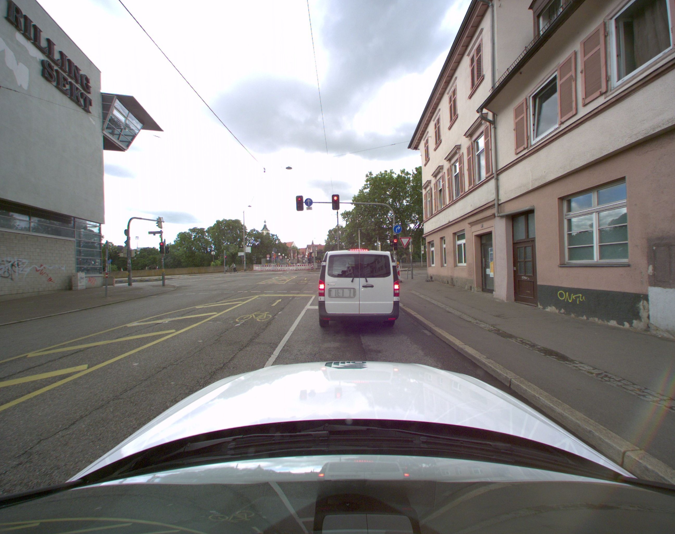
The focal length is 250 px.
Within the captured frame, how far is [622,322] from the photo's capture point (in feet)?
17.1

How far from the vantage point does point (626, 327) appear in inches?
202

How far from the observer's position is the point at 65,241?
16.5 meters

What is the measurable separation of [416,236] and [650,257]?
46126mm

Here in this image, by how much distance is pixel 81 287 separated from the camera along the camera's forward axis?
55.8 ft

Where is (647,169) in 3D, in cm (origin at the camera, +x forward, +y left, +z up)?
(470, -592, 182)

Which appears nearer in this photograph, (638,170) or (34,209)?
(638,170)

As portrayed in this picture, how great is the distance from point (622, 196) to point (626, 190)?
5.5 inches

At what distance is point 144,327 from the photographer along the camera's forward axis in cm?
633

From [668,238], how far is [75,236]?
2684 cm

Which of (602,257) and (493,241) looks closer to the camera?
(602,257)

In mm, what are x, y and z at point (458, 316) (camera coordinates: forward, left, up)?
(6951, -3349, -1340)

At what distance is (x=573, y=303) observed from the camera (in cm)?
636

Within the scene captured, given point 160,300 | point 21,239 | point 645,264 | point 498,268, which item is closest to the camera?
point 645,264

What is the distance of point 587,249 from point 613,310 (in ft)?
5.19

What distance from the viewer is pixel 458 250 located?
13713 millimetres

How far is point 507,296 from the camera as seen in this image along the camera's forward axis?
8862mm

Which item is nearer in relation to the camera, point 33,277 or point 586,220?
point 586,220

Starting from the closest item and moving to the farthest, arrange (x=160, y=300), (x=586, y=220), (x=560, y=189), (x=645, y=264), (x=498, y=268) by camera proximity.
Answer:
1. (x=645, y=264)
2. (x=586, y=220)
3. (x=560, y=189)
4. (x=498, y=268)
5. (x=160, y=300)

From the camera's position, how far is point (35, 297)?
536 inches

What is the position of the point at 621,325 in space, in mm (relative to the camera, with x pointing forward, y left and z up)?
(5234, -6009, -1219)

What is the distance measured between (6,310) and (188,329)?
10.2 meters

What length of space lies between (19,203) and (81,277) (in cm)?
591
